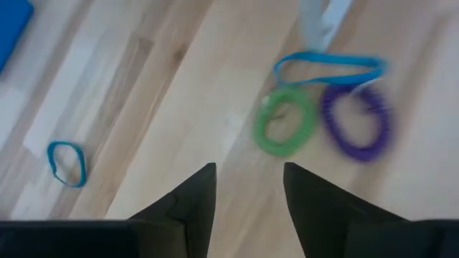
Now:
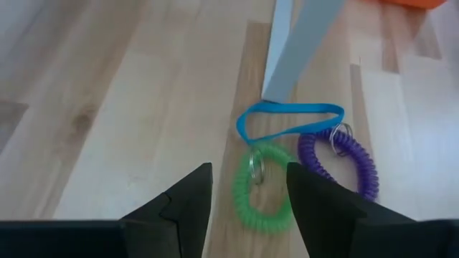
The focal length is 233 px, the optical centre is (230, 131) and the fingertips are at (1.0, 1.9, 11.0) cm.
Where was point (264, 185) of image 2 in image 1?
[281, 122]
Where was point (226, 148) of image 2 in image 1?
[262, 88]
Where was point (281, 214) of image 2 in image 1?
[290, 144]
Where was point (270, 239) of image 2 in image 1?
[275, 157]
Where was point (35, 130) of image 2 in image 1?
[155, 60]
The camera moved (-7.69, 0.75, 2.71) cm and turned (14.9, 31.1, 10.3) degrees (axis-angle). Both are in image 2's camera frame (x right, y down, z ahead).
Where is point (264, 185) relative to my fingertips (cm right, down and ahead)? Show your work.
In image 1: (281, 122)
Lens distortion: small
With the camera's turn undone = (281, 122) rotated by (-14.9, -31.1, -10.3) degrees = (154, 188)
Disparity in x = 154 - 264 = -110 px
Pixels from centre = 154 - 230 = -76 px
Depth = (focal length × move right - pixels from centre × move ahead) / disparity = (233 × (-7.69) - (-76) × 2.71) / (-110) = (-1791.77 - (-205.96)) / (-110) = -1585.81 / (-110) = 14.4 cm
Right of the camera = (x - centre x) × depth / focal length = (264 - 230) × 14.4 / 233 = 2.1 cm
Down from the camera = (y - centre y) × depth / focal length = (185 - 131) × 14.4 / 233 = 3.3 cm
Offset = (right, down, depth) - fingertips = (2.1, 3.3, 14.4) - (1.0, 1.9, 11.0) = (1.1, 1.4, 3.4) cm
Would closing now pinch that exact spot? no
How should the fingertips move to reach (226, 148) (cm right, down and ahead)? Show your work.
In image 1: (262, 88)
Lens distortion: small
With the camera's turn undone = (262, 88) rotated by (-14.9, -31.1, -10.3) degrees = (127, 156)
Disparity in x = 127 - 226 = -99 px
Pixels from centre = 127 - 230 = -103 px
Depth = (focal length × move right - pixels from centre × move ahead) / disparity = (233 × (-7.69) - (-103) × 2.71) / (-99) = (-1791.77 - (-279.13)) / (-99) = -1512.64 / (-99) = 15.3 cm
Right of the camera = (x - centre x) × depth / focal length = (226 - 230) × 15.3 / 233 = -0.3 cm
Down from the camera = (y - centre y) × depth / focal length = (148 - 131) × 15.3 / 233 = 1.1 cm
Offset = (right, down, depth) - fingertips = (-0.3, 1.1, 15.3) - (1.0, 1.9, 11.0) = (-1.3, -0.8, 4.3) cm
Would closing now pinch that exact spot? no
